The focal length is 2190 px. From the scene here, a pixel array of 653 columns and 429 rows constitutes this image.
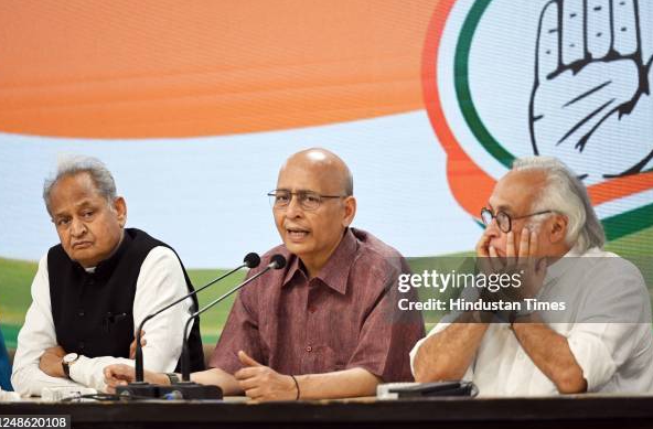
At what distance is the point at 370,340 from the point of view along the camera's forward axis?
21.3 ft

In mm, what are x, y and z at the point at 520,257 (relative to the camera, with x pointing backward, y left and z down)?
(-5957, -527, 117)

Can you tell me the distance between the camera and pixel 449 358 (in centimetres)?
597

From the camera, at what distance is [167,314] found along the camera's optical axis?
7.06m

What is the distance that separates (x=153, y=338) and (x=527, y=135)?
4.74 feet

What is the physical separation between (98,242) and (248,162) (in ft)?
2.04

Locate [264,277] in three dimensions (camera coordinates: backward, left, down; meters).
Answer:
(-7.07, 0.20, 0.20)

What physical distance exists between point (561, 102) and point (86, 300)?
176 centimetres

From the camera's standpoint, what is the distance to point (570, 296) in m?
6.00

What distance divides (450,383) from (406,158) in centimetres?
252

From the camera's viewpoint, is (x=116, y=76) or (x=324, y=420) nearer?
(x=324, y=420)

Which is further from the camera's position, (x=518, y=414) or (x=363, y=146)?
(x=363, y=146)

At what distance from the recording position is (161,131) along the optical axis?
26.0ft

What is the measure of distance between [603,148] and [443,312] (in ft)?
3.98

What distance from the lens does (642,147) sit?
710 centimetres

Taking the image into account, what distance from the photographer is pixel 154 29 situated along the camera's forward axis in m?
7.87

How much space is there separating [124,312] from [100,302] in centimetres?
11

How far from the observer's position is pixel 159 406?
4878mm

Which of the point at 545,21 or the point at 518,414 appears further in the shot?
the point at 545,21

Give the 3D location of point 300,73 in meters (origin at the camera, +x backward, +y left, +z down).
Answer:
(-7.73, 0.09, -0.50)

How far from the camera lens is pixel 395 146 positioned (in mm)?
7524
